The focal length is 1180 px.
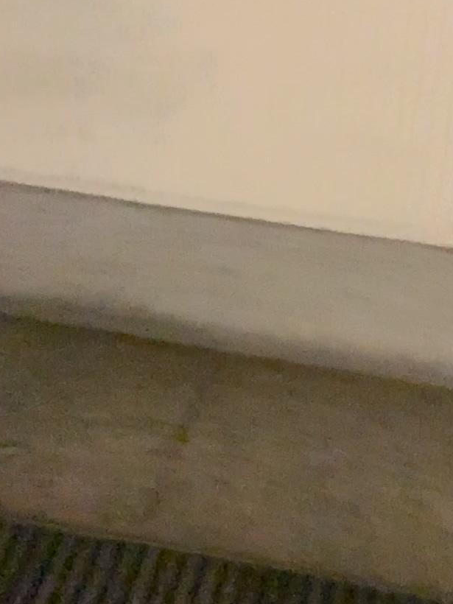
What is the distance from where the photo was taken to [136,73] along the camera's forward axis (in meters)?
1.85

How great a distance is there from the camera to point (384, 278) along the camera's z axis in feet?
6.49

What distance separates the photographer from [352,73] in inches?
70.1

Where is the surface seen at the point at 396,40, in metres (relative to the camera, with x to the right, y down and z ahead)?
(0.25, -0.38, 1.73)

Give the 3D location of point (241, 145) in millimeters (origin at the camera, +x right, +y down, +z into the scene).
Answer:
(25, -246, 1891)

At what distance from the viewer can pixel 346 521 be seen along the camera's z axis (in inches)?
71.1

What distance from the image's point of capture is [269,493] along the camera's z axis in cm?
186

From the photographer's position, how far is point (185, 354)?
2.14 metres

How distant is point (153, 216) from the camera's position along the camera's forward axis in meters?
2.01

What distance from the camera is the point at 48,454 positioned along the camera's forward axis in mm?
1924

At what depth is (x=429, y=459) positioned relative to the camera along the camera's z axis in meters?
1.92
